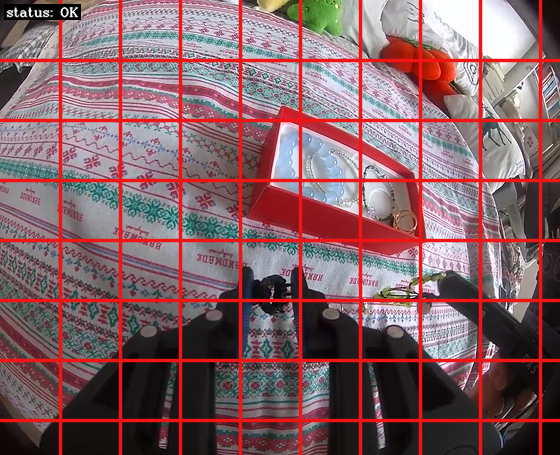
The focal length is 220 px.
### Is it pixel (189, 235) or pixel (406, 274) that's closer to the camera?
pixel (189, 235)

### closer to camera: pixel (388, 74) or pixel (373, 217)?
pixel (373, 217)

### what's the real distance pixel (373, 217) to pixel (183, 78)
approx. 25.7 cm

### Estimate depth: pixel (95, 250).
approx. 12.1 cm

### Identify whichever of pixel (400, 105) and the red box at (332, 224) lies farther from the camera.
pixel (400, 105)

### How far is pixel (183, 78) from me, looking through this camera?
approx. 19.6 cm

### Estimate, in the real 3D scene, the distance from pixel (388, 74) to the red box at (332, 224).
approx. 67.4 cm

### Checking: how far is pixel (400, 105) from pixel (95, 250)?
approx. 54.2 cm

